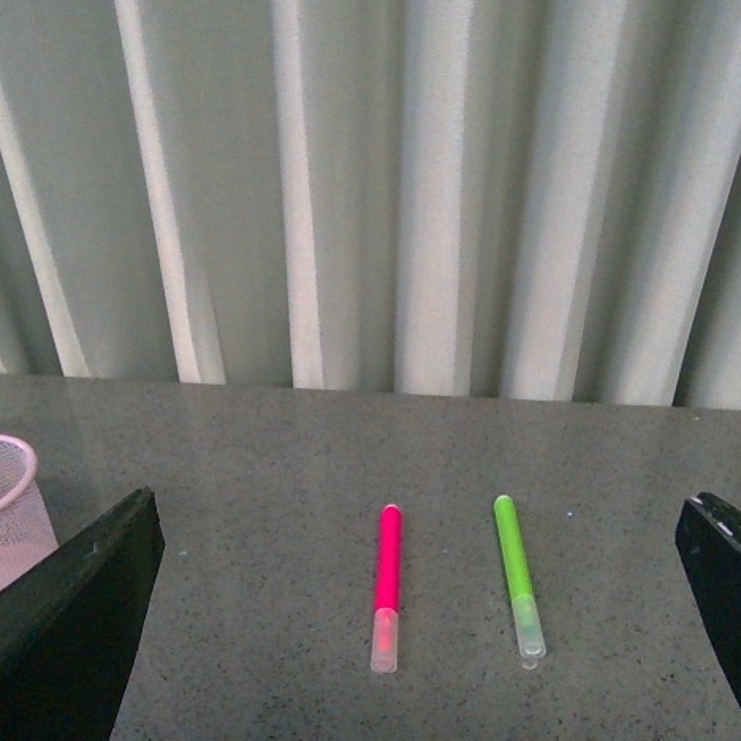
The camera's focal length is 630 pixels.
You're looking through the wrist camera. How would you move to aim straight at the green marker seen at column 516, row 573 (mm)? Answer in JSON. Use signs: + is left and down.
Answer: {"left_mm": -100, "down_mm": 264}
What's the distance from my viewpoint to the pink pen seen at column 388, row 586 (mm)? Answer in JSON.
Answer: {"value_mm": 419}
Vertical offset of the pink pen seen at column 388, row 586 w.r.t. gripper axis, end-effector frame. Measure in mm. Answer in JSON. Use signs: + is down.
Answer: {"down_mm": 265}
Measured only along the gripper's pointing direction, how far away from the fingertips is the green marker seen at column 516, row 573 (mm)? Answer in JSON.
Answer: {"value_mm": 224}
